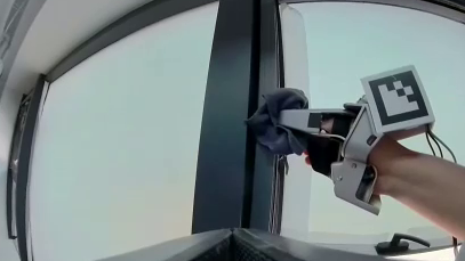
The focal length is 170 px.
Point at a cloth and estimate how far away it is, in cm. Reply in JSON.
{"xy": [275, 138], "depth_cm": 24.9}
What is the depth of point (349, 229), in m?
0.438
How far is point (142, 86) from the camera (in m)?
0.560
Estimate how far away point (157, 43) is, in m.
0.552
